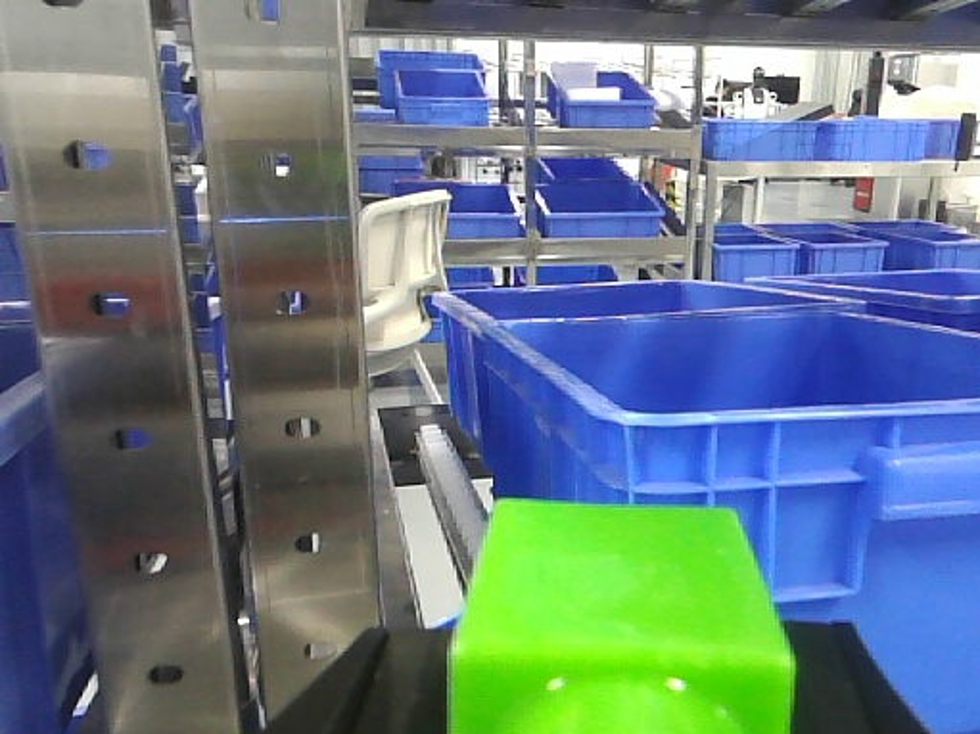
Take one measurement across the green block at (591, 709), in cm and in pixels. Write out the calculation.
Actual size ≈ 3.2 cm
Edges: (449, 708), (792, 711)
Size in the image = √((792 − 449)² + (711 − 708)²) = 343 px
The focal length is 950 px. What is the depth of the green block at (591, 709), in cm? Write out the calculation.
Distance from the camera = focal length × actual size / size in the image = 950 × 3.2 / 343 = 8.9 cm
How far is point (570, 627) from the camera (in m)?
0.090
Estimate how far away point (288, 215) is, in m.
0.321
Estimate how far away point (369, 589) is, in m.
0.380
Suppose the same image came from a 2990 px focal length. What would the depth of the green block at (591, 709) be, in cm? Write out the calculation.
Distance from the camera = focal length × actual size / size in the image = 2990 × 3.2 / 343 = 27.9 cm
